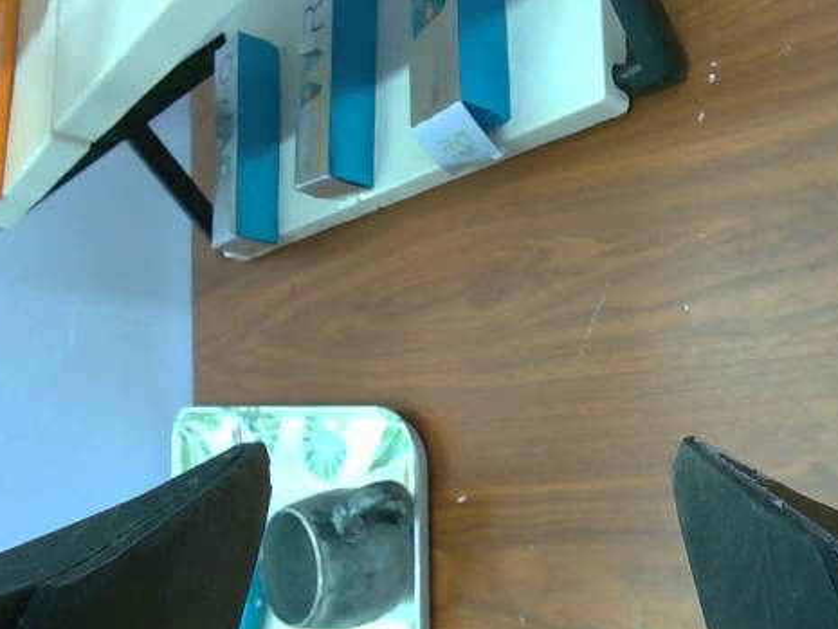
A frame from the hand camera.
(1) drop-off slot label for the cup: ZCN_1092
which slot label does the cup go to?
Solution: Slot ZCN_1092
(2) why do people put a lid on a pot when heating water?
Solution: A lid traps heat and steam, so the water boils faster.
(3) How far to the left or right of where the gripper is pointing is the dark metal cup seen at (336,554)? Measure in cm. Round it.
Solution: left: 9 cm
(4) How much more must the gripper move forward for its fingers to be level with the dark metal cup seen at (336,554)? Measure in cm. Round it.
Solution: 12 cm
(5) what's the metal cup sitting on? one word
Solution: Tray
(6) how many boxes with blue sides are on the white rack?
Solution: There are three boxes with blue sides.
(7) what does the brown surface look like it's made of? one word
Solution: Wood
